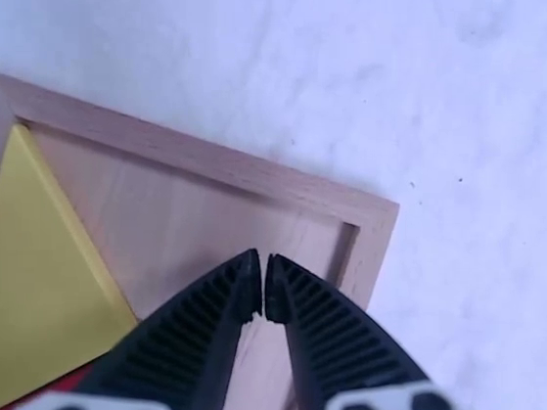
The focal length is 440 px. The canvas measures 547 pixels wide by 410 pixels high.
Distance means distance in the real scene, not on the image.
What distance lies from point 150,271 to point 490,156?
0.113 m

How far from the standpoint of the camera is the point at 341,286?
13.7 centimetres

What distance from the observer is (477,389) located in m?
0.140

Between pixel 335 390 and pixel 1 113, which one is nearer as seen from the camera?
pixel 335 390

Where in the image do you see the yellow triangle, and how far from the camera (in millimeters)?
(27, 275), 135 millimeters

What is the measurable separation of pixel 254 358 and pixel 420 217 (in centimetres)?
6.9

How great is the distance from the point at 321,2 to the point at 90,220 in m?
0.097

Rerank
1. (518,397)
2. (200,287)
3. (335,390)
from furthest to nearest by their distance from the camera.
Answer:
(518,397), (200,287), (335,390)

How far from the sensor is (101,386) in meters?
0.082

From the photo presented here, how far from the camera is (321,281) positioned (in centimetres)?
11.3

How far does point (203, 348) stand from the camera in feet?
0.300

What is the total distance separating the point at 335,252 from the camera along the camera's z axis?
0.452ft

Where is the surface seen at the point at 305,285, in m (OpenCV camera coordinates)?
(0.008, 0.021, 0.112)

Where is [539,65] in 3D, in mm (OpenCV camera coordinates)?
(84, -44, 137)

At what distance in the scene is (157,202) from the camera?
0.448 ft

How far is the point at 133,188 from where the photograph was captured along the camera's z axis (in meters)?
0.137

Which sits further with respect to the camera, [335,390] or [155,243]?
[155,243]
